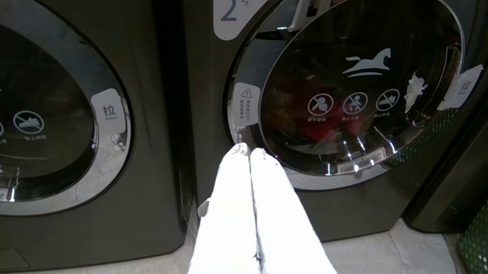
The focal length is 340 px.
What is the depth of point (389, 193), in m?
0.976
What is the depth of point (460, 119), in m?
0.803
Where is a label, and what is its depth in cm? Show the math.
Pixel: (105, 100)
Edge pixels: (96, 116), (123, 108)
Size in pixels = √((123 − 96)² + (116 − 108)²) = 28 px
Physical size ≈ 5.4 cm
Distance from the camera = focal length × physical size / size in pixels = 340 × 5.4 / 28 = 65.6 cm
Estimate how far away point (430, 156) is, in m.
0.883
